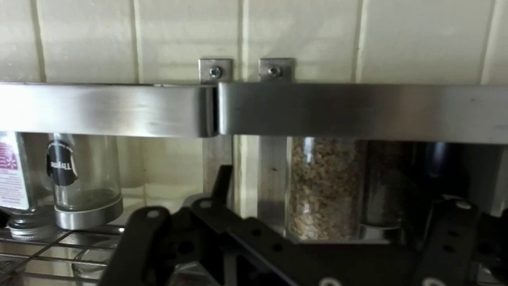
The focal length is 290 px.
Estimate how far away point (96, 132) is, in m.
0.148
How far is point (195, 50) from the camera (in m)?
0.218
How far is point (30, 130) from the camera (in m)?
0.154
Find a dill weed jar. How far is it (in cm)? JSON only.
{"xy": [323, 199], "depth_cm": 14.9}
